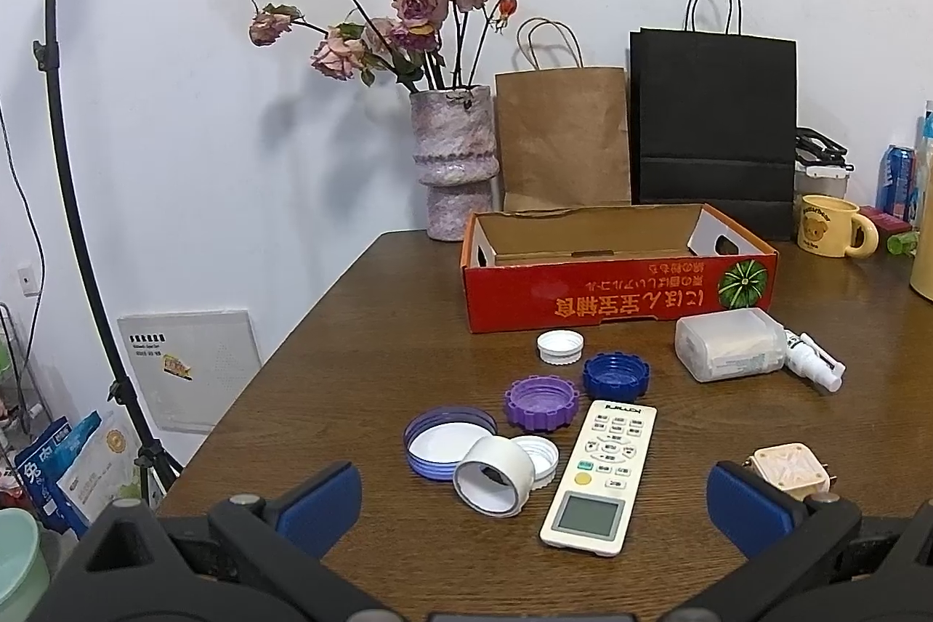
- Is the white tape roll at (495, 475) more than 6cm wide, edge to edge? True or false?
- False
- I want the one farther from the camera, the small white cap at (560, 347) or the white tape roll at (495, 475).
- The small white cap
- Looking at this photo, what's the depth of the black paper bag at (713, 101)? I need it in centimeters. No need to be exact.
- 72cm
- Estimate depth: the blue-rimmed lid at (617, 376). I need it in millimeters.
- 428mm
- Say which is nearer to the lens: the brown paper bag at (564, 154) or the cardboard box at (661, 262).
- The cardboard box
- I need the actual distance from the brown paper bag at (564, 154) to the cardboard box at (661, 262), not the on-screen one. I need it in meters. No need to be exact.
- 0.36m
